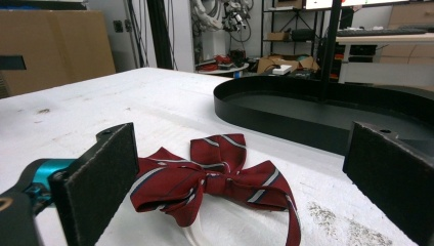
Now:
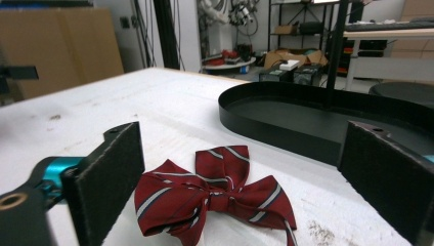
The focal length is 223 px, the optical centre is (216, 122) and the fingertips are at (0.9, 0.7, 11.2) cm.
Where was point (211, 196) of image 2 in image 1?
[207, 177]
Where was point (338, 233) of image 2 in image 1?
[339, 213]
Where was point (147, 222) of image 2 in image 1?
[140, 198]
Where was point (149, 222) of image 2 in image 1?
[142, 198]
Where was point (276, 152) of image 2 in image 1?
[273, 140]
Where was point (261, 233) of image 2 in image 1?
[260, 215]
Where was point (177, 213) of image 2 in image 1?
[172, 192]
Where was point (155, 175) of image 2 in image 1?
[148, 159]
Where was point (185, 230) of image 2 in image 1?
[181, 206]
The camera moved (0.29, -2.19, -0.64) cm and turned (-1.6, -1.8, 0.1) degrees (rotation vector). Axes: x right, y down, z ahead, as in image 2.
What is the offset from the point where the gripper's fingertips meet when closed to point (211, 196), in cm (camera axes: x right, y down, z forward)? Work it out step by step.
Same point in image 1: (207, 177)
Lens distortion: small
Without the rotation = (207, 177) rotated by (1.6, 1.8, -0.1) degrees = (214, 170)
Shift in y = 170 - 196 = -26 px
Pixels from centre = 170 - 122 = 48 px
Depth = (focal length · move down - pixels from centre · move ahead) / shift = (223 · (-2.19) - 48 · (-0.64)) / (-26) = (-488.37 - (-30.72)) / (-26) = -457.65 / (-26) = 17.6 cm
Right of the camera = (x - centre x) · depth / focal length = (211 - 216) · 17.6 / 223 = -0.4 cm
Down from the camera = (y - centre y) · depth / focal length = (196 - 122) · 17.6 / 223 = 5.8 cm
From the fingertips = (right, down, depth) - fingertips = (-0.4, 5.8, 17.6) - (0.9, 0.7, 11.2) = (-1.3, 5.1, 6.4) cm
Between the fingers? no
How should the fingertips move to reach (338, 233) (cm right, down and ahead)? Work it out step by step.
Same point in image 1: (339, 213)
Lens distortion: small
Without the rotation = (339, 213) rotated by (1.6, 1.8, -0.1) degrees = (347, 207)
Shift in y = 207 - 233 = -26 px
Pixels from centre = 207 - 122 = 85 px
Depth = (focal length · move down - pixels from centre · move ahead) / shift = (223 · (-2.19) - 85 · (-0.64)) / (-26) = (-488.37 - (-54.4)) / (-26) = -433.97 / (-26) = 16.7 cm
Right of the camera = (x - centre x) · depth / focal length = (338 - 216) · 16.7 / 223 = 9.1 cm
Down from the camera = (y - centre y) · depth / focal length = (233 - 122) · 16.7 / 223 = 8.3 cm
From the fingertips = (right, down, depth) - fingertips = (9.1, 8.3, 16.7) - (0.9, 0.7, 11.2) = (8.2, 7.6, 5.5) cm
Between the fingers? no
